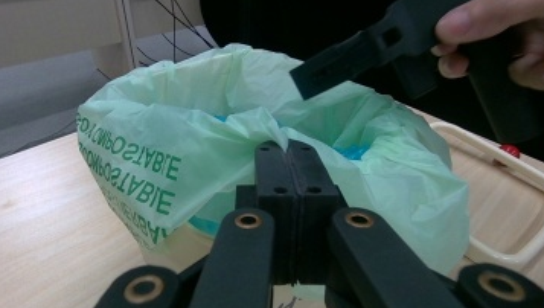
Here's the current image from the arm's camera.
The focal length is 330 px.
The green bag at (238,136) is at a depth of 14 centimetres.
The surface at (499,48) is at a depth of 20 centimetres.
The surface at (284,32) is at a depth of 140 centimetres.
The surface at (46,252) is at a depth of 27 centimetres.
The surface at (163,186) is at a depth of 14 centimetres.
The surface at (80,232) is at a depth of 29 centimetres.
